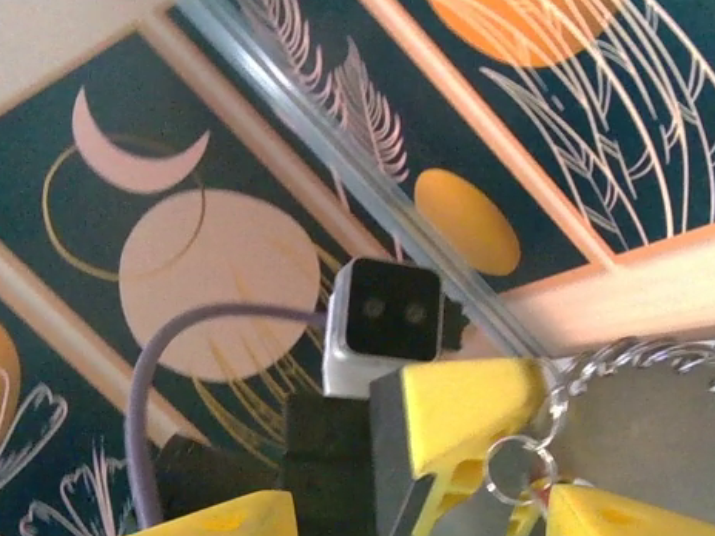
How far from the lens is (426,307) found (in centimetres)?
25.4

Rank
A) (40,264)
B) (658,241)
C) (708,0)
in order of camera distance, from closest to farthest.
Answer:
(708,0) < (658,241) < (40,264)

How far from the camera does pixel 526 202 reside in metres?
0.693

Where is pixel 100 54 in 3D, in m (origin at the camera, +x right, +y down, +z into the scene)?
(-0.331, -0.276, 0.826)

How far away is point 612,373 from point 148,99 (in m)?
0.808

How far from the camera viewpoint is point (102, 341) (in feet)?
2.475

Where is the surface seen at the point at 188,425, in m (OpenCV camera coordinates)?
(-0.208, 0.196, 0.763)

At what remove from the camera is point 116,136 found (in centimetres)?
81.2

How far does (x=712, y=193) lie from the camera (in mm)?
502

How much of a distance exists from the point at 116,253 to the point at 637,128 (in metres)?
0.612

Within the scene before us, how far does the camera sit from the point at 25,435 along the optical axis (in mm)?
709

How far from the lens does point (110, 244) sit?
78.1cm

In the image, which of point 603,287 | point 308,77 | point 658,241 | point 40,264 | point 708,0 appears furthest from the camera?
point 308,77

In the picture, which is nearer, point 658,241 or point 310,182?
point 658,241

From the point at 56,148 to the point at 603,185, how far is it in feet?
2.126

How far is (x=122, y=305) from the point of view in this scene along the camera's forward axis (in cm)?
77.0

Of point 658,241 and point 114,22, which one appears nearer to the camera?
point 658,241

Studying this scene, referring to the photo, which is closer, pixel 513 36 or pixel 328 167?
pixel 513 36

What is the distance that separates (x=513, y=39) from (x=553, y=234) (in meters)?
0.239

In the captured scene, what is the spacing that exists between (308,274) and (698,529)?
0.786m

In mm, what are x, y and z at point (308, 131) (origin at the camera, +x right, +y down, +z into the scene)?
(-67, -192, 877)

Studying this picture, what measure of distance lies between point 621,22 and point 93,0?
684 millimetres

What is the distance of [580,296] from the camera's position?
740 millimetres
